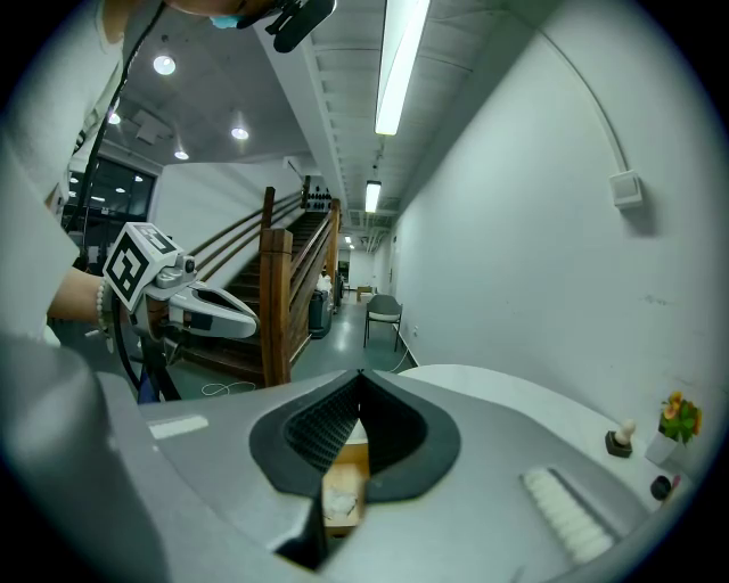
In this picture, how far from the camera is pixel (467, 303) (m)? 0.95
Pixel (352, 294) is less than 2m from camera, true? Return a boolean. false
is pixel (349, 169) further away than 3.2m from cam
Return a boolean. false
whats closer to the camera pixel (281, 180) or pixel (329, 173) pixel (329, 173)
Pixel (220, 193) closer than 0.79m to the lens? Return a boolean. false
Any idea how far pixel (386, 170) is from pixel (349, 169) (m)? 0.54
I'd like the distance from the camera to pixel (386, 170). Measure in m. 2.16
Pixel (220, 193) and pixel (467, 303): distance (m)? 2.94
